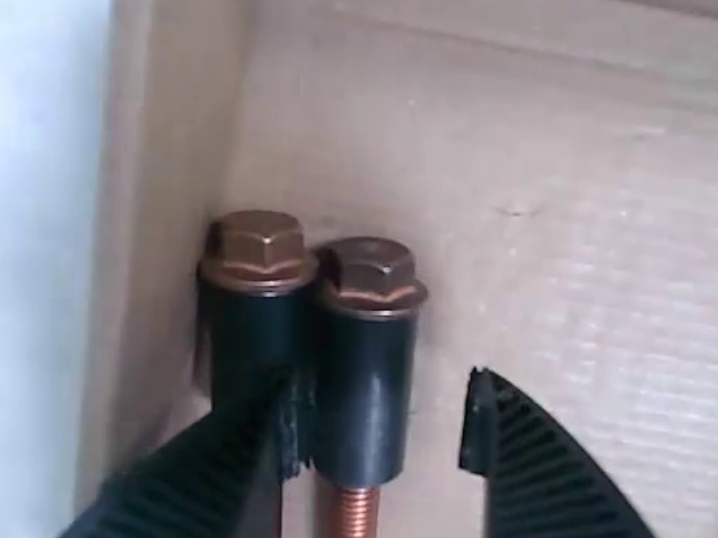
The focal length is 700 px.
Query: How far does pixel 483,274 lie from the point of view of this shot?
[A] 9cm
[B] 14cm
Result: B
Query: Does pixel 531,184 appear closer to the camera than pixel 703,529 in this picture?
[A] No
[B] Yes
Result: B
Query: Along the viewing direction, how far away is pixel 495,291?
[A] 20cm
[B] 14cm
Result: B
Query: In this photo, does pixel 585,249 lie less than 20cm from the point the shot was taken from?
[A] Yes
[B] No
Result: A
